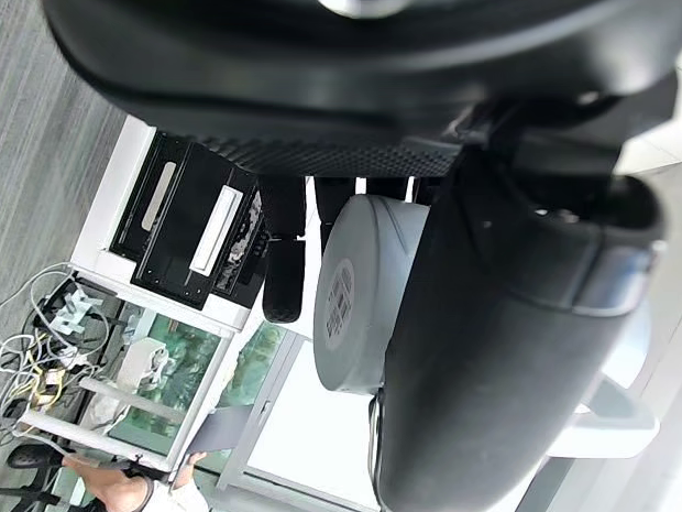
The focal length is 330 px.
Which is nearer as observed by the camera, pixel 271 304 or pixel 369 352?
pixel 369 352

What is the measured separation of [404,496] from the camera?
0.07 meters

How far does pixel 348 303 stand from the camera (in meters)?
0.10

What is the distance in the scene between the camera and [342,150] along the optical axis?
8.2cm

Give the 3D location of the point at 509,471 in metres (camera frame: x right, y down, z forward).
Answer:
(0.031, 0.040, 0.057)

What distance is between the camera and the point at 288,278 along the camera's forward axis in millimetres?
151

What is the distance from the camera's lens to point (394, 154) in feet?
0.27

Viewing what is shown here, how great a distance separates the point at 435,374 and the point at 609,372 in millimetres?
114

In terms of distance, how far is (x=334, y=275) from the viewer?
0.11 metres

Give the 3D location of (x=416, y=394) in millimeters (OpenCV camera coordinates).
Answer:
(14, 26, 61)

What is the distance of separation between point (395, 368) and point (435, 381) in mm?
12

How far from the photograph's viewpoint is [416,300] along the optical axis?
0.06 meters

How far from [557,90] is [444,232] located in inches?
0.96

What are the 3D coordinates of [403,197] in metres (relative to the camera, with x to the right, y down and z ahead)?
(0.025, -0.023, 0.130)

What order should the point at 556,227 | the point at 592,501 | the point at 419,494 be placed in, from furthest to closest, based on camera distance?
1. the point at 592,501
2. the point at 419,494
3. the point at 556,227

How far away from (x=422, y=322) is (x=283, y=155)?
5.6 centimetres

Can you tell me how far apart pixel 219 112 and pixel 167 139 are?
1.54 metres

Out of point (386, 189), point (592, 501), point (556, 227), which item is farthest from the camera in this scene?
point (592, 501)

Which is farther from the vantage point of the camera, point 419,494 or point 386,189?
point 386,189

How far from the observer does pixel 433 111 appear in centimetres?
5.1

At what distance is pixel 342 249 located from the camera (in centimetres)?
11.1

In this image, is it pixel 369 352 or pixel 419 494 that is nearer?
pixel 419 494

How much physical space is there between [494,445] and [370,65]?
0.06 m
